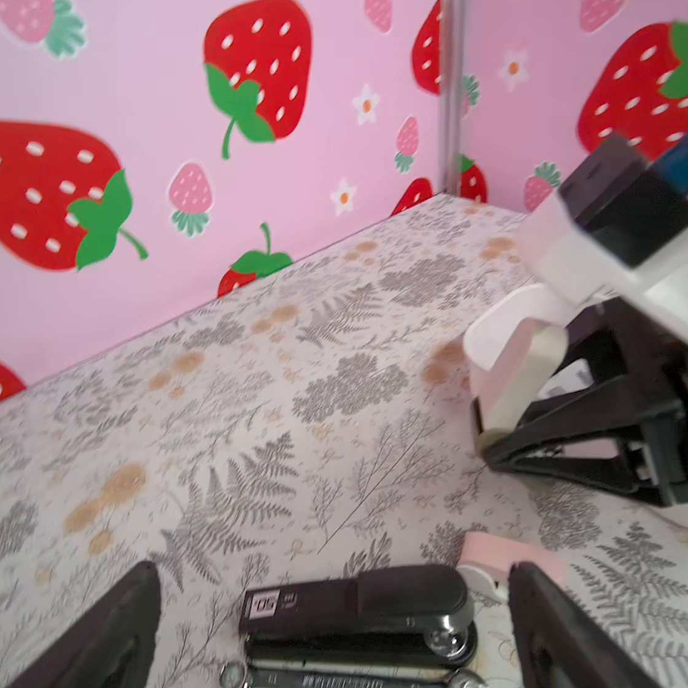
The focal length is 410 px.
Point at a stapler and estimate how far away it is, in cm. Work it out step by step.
Location: (397, 614)
Opposite edges: (242, 608), (472, 617)
Span in the image = √((472 − 242)² + (617 − 608)²) = 230 px
True span ≈ 14.3 cm
Distance = focal length × true span / span in the image = 410 × 14.3 / 230 = 25.5 cm
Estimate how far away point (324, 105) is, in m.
0.680
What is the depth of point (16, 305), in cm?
52.7
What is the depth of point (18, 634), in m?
0.309
